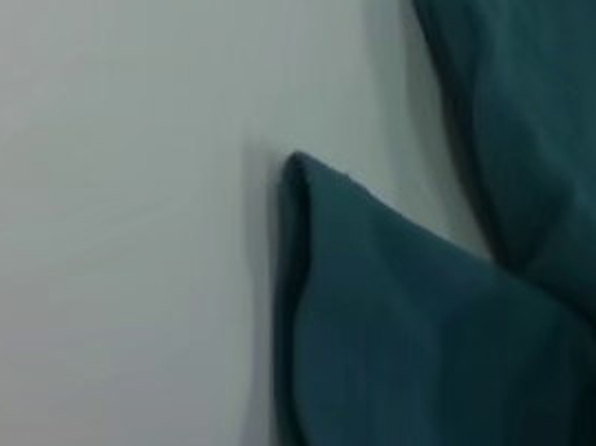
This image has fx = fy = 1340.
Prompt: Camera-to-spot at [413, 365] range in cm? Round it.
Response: 25

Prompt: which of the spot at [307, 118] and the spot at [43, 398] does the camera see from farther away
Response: spot at [307, 118]

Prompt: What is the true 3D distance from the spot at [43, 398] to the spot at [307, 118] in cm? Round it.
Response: 10

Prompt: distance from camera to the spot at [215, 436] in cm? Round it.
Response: 21

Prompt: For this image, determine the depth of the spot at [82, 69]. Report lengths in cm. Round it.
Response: 22

